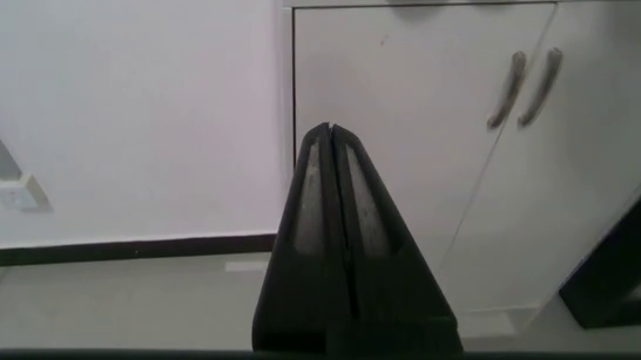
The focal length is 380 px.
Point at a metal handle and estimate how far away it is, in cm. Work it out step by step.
Pixel: (554, 56)
Opposite edges: (524, 127), (559, 50)
Apparent size = √((559 - 524)² + (127 - 50)²) = 85 px
Physical size ≈ 9.2 cm
Depth = focal length × physical size / apparent size = 380 × 9.2 / 85 = 41.1 cm
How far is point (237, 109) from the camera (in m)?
0.71
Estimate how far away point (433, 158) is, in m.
0.47
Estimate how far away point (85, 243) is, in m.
0.92
